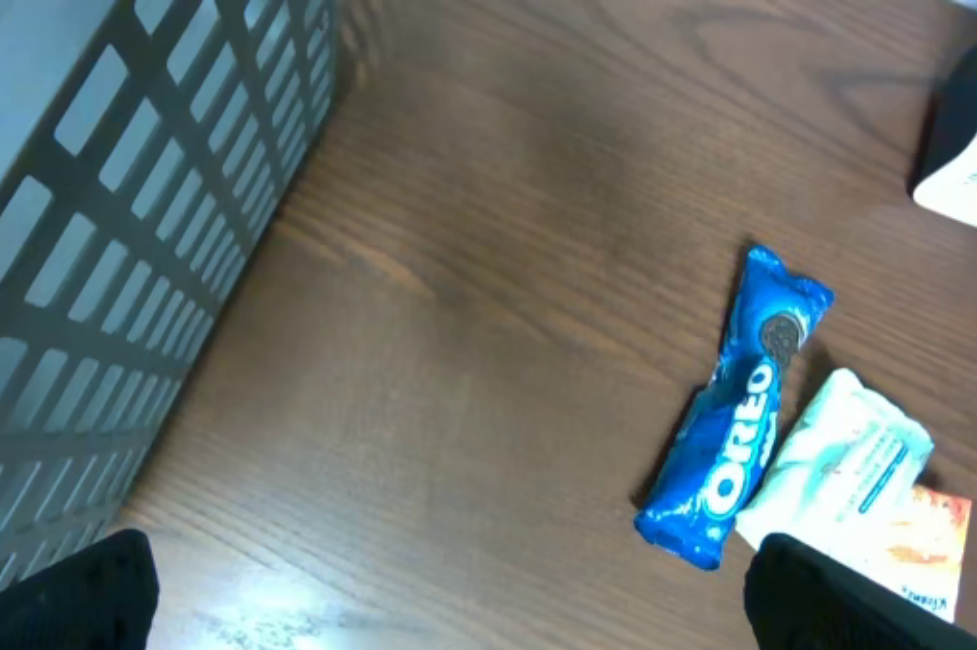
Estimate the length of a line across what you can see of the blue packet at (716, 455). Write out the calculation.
Actual size ≈ 17.8 cm
Edges: (675, 553), (792, 277)
Size in pixels = √((792 − 675)² + (553 − 277)²) = 300 px
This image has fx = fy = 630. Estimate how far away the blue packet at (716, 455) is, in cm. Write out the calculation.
Depth = focal length × actual size / size in pixels = 630 × 17.8 / 300 = 37.4 cm
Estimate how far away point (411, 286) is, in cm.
38.4
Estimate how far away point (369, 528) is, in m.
0.360
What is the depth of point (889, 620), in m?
0.068
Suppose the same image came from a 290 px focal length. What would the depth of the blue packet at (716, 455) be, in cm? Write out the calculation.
Depth = focal length × actual size / size in pixels = 290 × 17.8 / 300 = 17.2 cm
